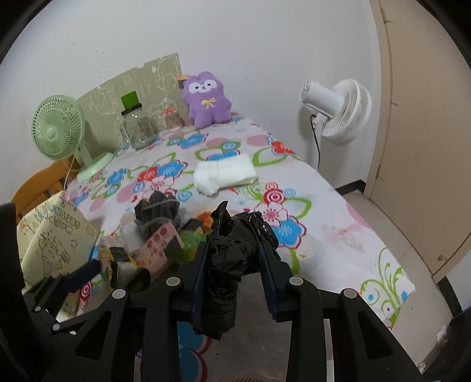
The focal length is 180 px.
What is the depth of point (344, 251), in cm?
15.2
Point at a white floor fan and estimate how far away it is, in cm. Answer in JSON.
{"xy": [342, 107], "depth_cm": 50.3}
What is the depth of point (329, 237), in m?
0.169
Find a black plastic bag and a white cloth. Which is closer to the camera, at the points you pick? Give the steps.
Black plastic bag: pixel (234, 239), depth ≈ 11.5 cm
White cloth: pixel (213, 175), depth ≈ 24.6 cm
Depths: 11.5 < 24.6
Closer: black plastic bag
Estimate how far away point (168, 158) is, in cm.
39.4
